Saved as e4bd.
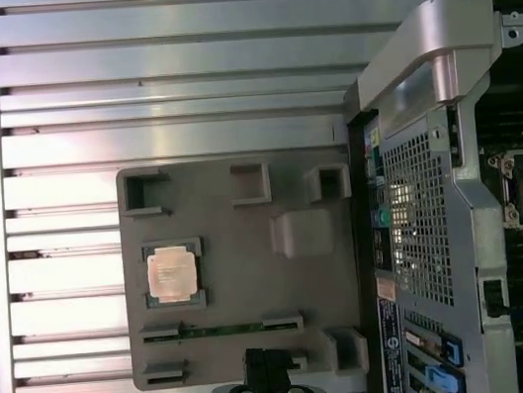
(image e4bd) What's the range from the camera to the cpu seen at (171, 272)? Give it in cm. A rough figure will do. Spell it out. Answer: thirty-four centimetres
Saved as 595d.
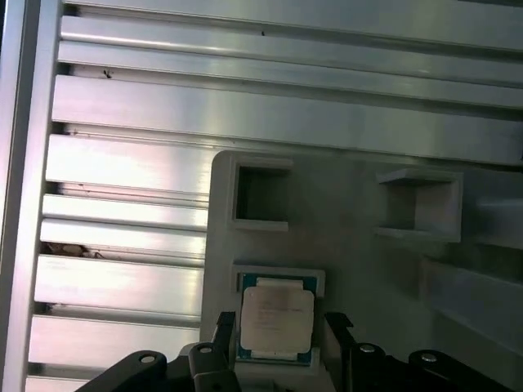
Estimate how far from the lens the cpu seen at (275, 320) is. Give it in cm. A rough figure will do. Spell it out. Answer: nineteen centimetres
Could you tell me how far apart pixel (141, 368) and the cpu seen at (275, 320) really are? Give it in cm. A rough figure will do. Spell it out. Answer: eleven centimetres
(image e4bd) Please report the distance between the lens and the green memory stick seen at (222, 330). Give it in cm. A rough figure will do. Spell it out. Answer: thirty-five centimetres
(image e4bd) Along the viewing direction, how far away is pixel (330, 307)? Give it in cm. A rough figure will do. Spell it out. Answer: thirty-seven centimetres
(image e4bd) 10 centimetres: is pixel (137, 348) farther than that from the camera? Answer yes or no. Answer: yes
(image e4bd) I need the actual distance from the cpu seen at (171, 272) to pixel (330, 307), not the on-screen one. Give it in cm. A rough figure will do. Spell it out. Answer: fifteen centimetres
